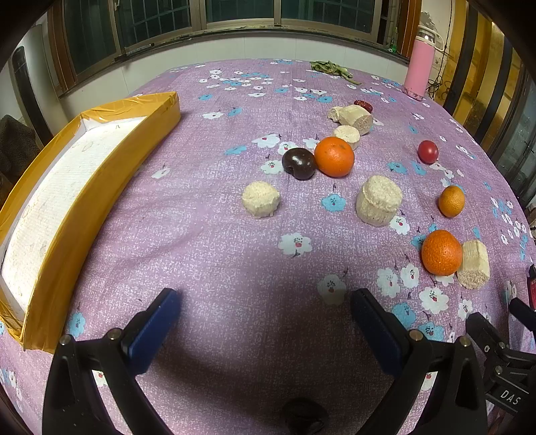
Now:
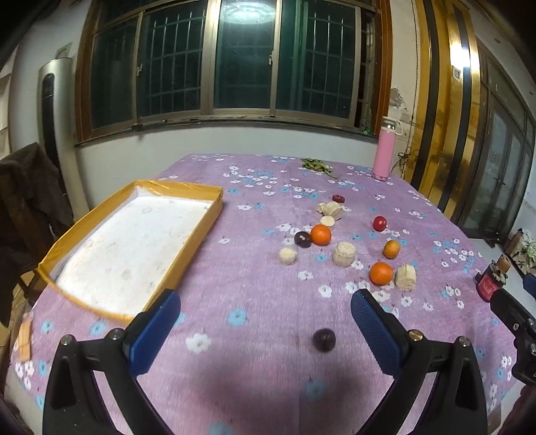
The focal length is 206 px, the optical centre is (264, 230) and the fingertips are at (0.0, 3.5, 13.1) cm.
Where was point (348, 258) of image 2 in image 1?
[388, 213]
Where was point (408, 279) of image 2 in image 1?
[478, 273]
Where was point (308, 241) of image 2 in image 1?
[310, 166]
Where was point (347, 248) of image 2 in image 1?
[388, 192]
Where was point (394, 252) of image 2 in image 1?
[456, 207]
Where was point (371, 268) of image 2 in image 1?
[423, 236]
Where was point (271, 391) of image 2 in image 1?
out of view
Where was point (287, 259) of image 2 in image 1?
[258, 207]
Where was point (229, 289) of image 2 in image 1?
[140, 276]
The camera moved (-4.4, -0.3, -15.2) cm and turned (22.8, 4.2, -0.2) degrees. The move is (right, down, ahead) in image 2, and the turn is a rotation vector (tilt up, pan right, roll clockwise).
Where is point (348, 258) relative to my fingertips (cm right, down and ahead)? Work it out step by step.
Same point in image 1: (388, 213)
Lens distortion: too large to triangulate
Depth ≈ 27.4 cm
Right of the camera ≈ 12.0 cm
Down from the camera ≈ 4.1 cm
From the fingertips = (right, down, depth) - fingertips = (12.0, 4.1, 27.4) - (0.0, 3.5, 13.1) = (12.0, 0.6, 14.3) cm
Would closing now pinch that exact spot? no
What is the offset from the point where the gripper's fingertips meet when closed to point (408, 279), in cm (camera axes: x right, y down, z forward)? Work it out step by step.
Same point in image 1: (478, 273)
Lens distortion: significant, but it mostly cancels in the depth
Corrected for the turn = (478, 273) rotated by (-22.8, -4.2, 0.2) degrees = (482, 365)
Parallax in y = 365 - 279 = 86 px
Pixels from centre = 365 - 230 = 135 px
Depth = (focal length · move down - pixels from centre · move ahead) / parallax = (206 · (-0.3) - 135 · (-15.2)) / 86 = (-61.8 - (-2052)) / 86 = 1990.2 / 86 = 23.1 cm
Right of the camera ≈ 20.0 cm
Down from the camera ≈ 6.9 cm
From the fingertips = (right, down, depth) - fingertips = (20.0, 6.9, 23.1) - (0.0, 3.5, 13.1) = (20.0, 3.4, 10.0) cm
Would closing now pinch that exact spot? no
